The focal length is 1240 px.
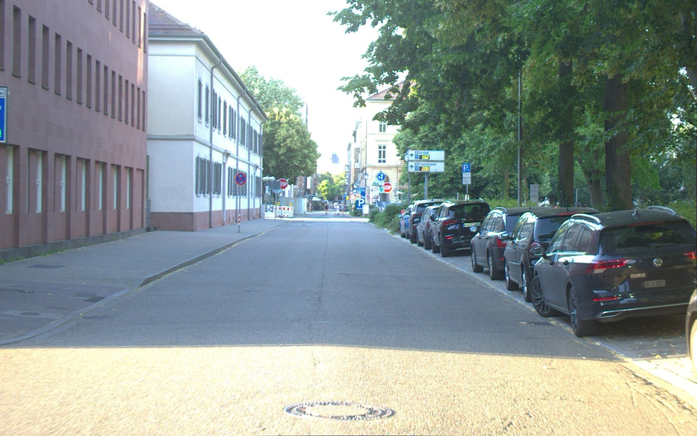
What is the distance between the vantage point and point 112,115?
38332 mm

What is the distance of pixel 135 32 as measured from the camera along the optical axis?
43026mm

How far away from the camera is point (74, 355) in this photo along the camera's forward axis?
12.0 m

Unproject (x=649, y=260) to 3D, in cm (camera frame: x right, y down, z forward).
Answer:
(349, 54, 1429)

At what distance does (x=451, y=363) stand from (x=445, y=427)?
11.2 feet

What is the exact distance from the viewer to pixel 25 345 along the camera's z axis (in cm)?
1308

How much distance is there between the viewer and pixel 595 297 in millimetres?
14570

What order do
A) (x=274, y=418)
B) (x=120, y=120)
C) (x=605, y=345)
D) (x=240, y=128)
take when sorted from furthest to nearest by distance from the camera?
(x=240, y=128) > (x=120, y=120) > (x=605, y=345) > (x=274, y=418)

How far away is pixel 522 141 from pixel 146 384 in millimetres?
36621

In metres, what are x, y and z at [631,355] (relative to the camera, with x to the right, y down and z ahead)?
(3.05, 1.50, 13.29)

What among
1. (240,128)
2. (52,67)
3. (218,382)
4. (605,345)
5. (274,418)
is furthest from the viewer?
(240,128)

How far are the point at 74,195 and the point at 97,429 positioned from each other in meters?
26.2

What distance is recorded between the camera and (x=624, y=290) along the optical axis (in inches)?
563

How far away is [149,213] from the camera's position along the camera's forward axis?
47.9m

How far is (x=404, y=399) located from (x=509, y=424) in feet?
3.43

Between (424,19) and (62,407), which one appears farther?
(424,19)

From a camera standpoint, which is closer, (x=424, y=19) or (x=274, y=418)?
(x=274, y=418)

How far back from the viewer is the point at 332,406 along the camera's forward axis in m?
9.05

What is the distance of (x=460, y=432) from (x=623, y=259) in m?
6.63

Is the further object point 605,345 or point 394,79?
point 394,79

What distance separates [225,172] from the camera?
206 ft

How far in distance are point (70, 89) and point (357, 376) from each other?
2322cm

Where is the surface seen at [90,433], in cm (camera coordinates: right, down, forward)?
(-163, 139, 791)
